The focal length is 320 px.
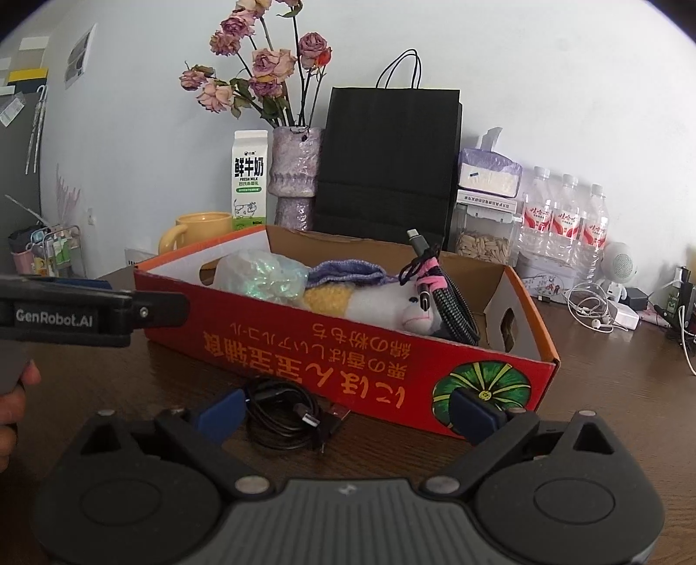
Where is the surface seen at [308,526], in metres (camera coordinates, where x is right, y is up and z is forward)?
(-0.007, -0.035, 0.044)

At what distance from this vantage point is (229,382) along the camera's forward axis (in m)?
0.23

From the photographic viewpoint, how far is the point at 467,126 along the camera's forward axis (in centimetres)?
53.0

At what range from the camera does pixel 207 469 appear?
0.06 metres

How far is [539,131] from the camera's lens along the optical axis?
47.5 cm

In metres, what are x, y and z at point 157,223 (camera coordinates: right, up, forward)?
(-0.676, 0.320, 0.968)

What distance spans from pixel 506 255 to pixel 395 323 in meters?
0.37

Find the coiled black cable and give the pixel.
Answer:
[289,412]

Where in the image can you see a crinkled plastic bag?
(260, 273)

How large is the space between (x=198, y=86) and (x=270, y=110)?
0.681ft

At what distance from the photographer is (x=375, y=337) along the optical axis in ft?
0.59

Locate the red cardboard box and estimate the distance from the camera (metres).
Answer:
[304,347], 0.199 metres

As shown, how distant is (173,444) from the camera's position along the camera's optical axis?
0.224 ft

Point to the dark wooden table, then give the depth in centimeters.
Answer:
(609,391), 24.4 centimeters

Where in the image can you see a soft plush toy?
(391, 308)

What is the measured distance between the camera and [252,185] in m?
0.58

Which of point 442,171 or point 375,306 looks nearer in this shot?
point 375,306

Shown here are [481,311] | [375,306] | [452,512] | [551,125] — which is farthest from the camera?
[551,125]

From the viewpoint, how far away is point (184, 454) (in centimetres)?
6.4

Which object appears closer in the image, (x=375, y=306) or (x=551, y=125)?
(x=375, y=306)

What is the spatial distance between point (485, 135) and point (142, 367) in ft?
2.07

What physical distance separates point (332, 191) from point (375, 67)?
0.31 m
